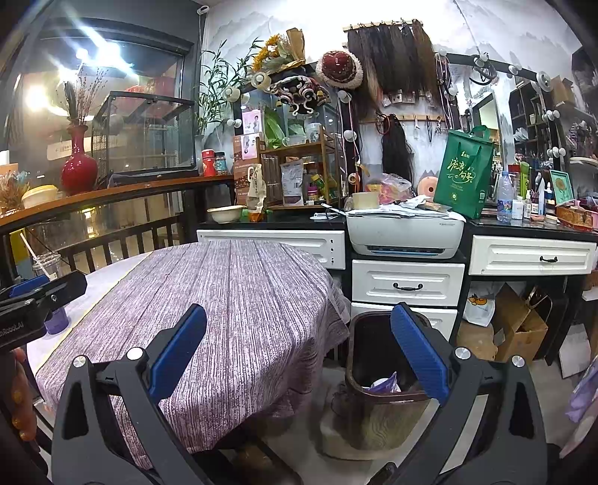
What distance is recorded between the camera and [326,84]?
3.166 ft

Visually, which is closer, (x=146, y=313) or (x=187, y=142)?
(x=146, y=313)

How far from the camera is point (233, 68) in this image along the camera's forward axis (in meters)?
1.192

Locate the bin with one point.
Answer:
(381,381)

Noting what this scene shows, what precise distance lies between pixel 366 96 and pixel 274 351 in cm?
118.2

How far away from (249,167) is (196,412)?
48.74 inches

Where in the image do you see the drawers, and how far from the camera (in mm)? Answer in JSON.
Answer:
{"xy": [407, 282], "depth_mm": 770}

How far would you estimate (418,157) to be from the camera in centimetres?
99.2

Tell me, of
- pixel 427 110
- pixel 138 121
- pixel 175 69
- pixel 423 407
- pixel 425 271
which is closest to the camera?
pixel 423 407

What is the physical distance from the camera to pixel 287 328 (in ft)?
0.974

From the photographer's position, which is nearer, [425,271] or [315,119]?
[425,271]

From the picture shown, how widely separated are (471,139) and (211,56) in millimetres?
1732

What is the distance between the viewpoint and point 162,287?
44.8 centimetres

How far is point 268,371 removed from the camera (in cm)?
22.8

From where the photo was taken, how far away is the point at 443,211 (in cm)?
69.1

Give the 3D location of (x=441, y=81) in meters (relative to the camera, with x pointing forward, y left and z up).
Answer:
(0.744, -0.676, 0.772)

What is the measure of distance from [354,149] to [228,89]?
93.4cm

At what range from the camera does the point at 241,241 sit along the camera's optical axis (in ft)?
2.701

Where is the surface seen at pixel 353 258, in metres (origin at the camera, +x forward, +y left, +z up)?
(0.843, -0.197, -0.062)
